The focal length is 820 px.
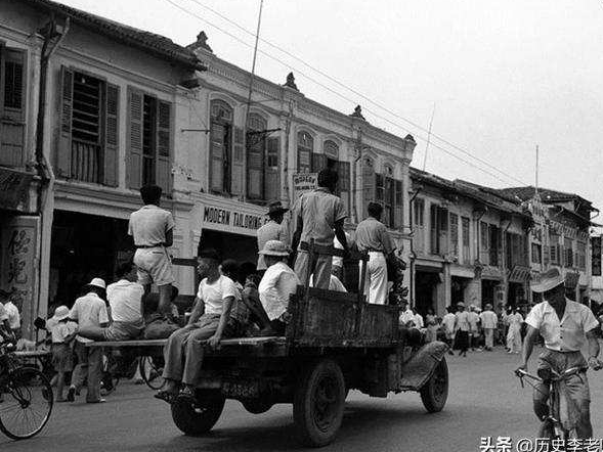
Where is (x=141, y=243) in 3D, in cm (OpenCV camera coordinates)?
(-164, 18, 843)

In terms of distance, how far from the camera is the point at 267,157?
77.5 ft

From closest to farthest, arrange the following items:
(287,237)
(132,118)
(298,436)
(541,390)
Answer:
(541,390), (298,436), (287,237), (132,118)

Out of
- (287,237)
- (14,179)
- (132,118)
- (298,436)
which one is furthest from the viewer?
(132,118)

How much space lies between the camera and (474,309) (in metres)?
30.2

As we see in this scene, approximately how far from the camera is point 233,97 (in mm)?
22162

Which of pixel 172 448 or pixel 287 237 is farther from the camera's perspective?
pixel 287 237

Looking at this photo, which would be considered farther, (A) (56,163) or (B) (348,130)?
(B) (348,130)

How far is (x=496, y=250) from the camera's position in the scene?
137 feet

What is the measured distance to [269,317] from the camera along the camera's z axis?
7340 mm

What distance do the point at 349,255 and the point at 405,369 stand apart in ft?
7.04

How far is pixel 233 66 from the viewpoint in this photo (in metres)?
22.0

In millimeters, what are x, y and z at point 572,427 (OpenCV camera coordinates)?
(1988, 1481, 6018)

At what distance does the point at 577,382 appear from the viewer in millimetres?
6192

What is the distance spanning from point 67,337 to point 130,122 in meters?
7.27

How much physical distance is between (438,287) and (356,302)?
27852mm

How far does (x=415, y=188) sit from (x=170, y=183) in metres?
15.3

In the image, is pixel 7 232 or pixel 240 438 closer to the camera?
pixel 240 438

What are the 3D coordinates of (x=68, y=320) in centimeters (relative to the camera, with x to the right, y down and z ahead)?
(-363, 147, 1277)

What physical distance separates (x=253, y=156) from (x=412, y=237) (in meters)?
10.9

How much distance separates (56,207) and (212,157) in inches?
219

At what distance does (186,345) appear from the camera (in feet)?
22.8

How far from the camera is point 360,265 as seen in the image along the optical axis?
27.9 feet
